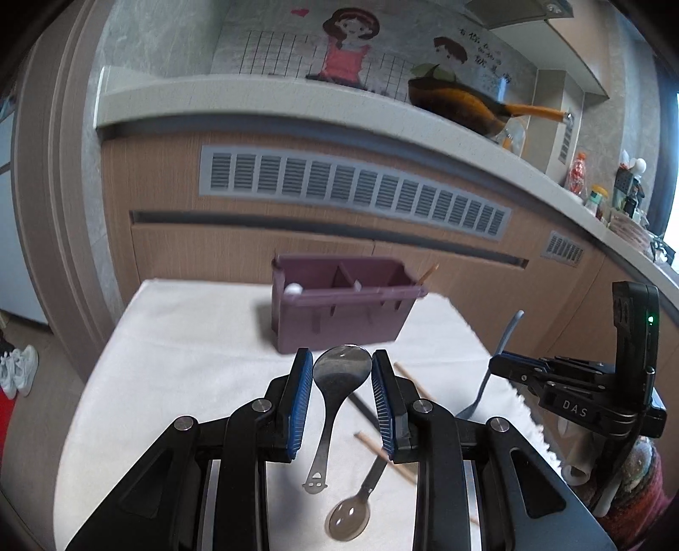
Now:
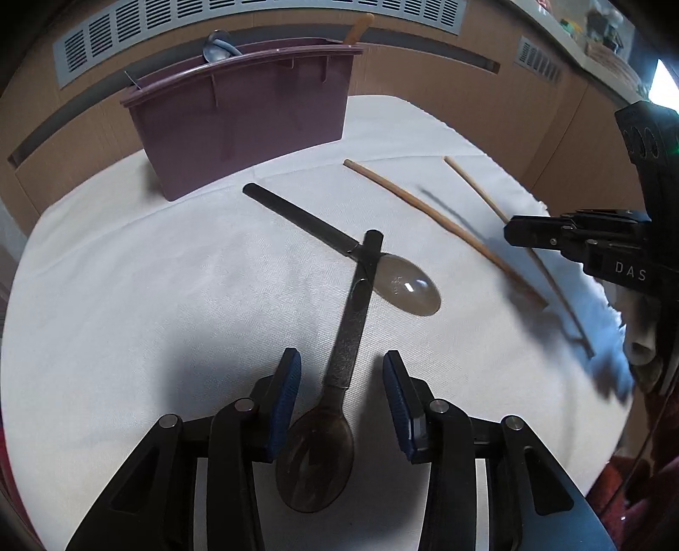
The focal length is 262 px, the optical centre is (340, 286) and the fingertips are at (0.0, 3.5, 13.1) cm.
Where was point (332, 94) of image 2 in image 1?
[399, 316]
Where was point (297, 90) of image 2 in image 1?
[379, 312]
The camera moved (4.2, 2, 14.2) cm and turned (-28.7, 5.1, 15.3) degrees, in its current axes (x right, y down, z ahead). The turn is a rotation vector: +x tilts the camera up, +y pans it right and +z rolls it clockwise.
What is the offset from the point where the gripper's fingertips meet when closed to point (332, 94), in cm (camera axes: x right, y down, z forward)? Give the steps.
In image 1: (399, 316)
Lens distortion: too large to triangulate
Depth by eye ~ 18.4 cm
Right of the camera ~ -0.7 cm
Down from the camera ~ -16.8 cm
From the fingertips = (right, down, depth) - fingertips = (-0.7, -16.8, 18.4) - (0.0, 3.5, 13.1) = (-0.7, -20.3, 5.3) cm
Is that point where the fingertips would close? no
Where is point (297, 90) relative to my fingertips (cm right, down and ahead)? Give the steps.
In image 1: (379, 312)
Lens distortion: too large to triangulate
Depth by eye ~ 16.4 cm
Right of the camera ~ -3.4 cm
Down from the camera ~ -15.7 cm
From the fingertips = (right, down, depth) - fingertips = (-3.4, -15.7, 16.4) - (0.0, 3.5, 13.1) = (-3.4, -19.2, 3.3) cm
Is that point where the fingertips would close? no
